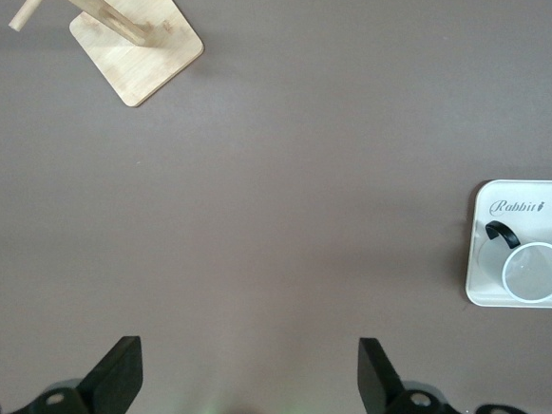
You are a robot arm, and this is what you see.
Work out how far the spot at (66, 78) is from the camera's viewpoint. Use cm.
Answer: 61.3 centimetres.
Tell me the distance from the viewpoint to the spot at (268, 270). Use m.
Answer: 0.650 metres.
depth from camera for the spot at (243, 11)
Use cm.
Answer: 58.6 centimetres.
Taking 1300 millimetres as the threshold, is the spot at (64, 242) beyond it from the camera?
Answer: Nope.
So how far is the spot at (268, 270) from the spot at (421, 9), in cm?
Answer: 48.6 centimetres.
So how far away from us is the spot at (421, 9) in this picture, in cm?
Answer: 57.6 centimetres.
